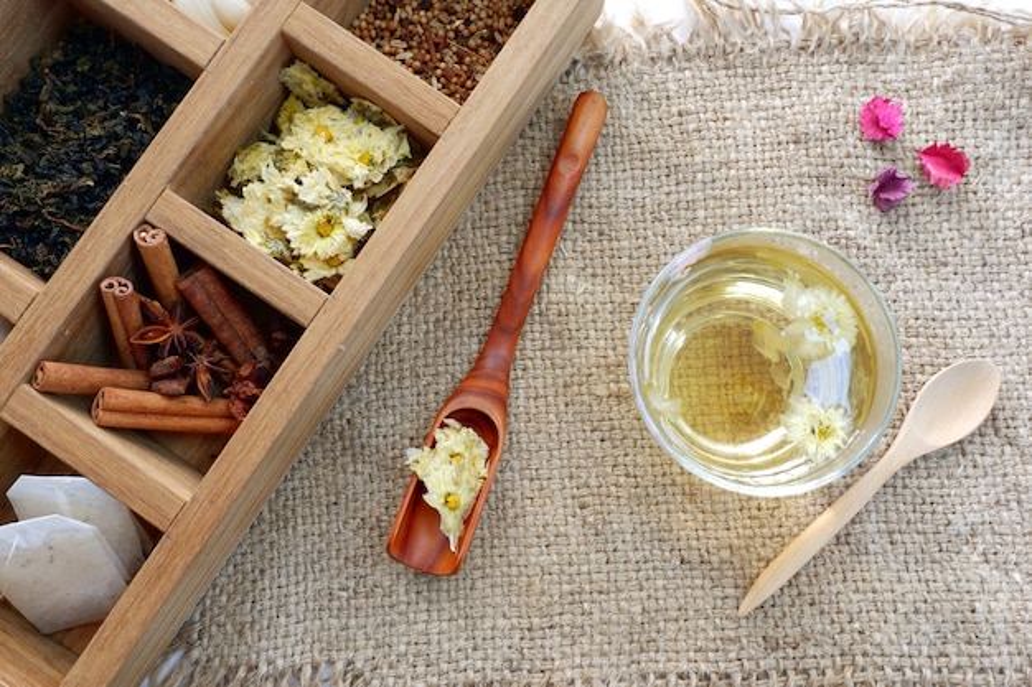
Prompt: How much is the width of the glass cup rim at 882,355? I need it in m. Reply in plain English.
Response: The real width of the glass cup rim at 882,355 is roughly 0.083 metres.

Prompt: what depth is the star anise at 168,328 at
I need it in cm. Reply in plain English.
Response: The star anise at 168,328 sits 48.7 centimetres from the camera.

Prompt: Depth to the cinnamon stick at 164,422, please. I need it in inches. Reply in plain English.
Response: From the lens, the cinnamon stick at 164,422 is about 19.0 inches away.

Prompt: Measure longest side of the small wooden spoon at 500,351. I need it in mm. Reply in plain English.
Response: In the real world, the longest dimension of the small wooden spoon at 500,351 is about 166 millimetres.

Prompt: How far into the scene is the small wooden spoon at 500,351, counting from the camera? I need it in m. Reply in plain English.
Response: The camera is separated from the small wooden spoon at 500,351 by 0.519 metres.

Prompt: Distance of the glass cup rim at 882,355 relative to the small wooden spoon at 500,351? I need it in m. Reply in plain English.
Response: The Euclidean distance from the small wooden spoon at 500,351 to the glass cup rim at 882,355 measures 0.122 metres.

